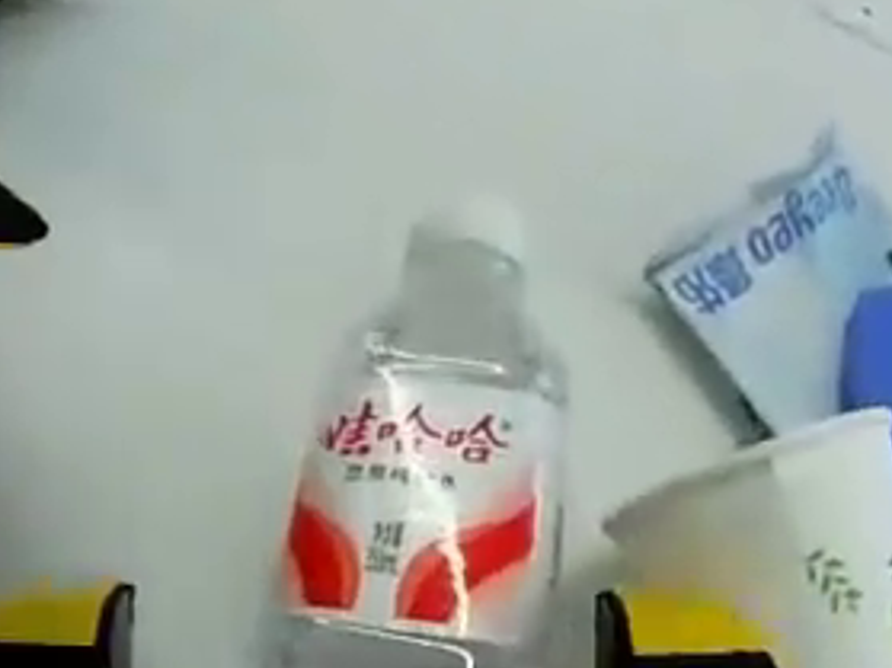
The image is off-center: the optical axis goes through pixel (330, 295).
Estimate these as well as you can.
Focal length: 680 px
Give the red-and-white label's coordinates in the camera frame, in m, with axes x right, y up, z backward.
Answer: 0.013, -0.036, -0.112
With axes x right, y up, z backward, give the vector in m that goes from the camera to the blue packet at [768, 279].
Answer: 0.131, 0.006, -0.185
